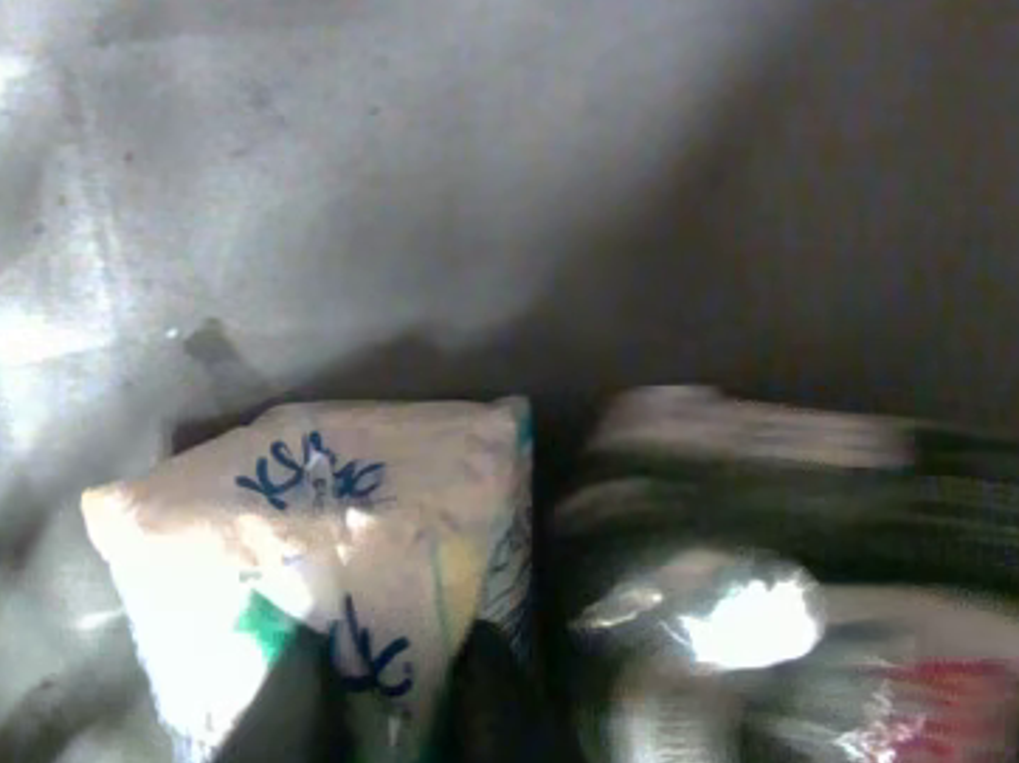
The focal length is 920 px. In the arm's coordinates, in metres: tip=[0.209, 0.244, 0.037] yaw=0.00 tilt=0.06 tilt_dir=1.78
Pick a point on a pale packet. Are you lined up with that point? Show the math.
Pale packet: pixel (316, 522)
Spot straight below the gripper: (371, 677)
Error right in the image ≈ -0.005 m
Error up in the image ≈ 0.020 m
Image right, in the arm's axes = (cos(yaw), sin(yaw)) = (cos(0.00), sin(0.00)) = (1.000, 0.000)
Image up, in the arm's axes = (-sin(yaw), cos(yaw)) = (0.000, 1.000)
Move = error right * image right + error up * image up = -0.005 * (1.000, 0.000) + 0.020 * (0.000, 1.000) = (-0.005, 0.020) m
New position = tip + move = (0.209, 0.244) + (-0.005, 0.020) = (0.204, 0.264) m
Distance to move = sqrt((-0.005)^2 + 0.020^2) = 0.021 m
Lined up (within 0.02 m)? 0.021 >= 0.02, so no
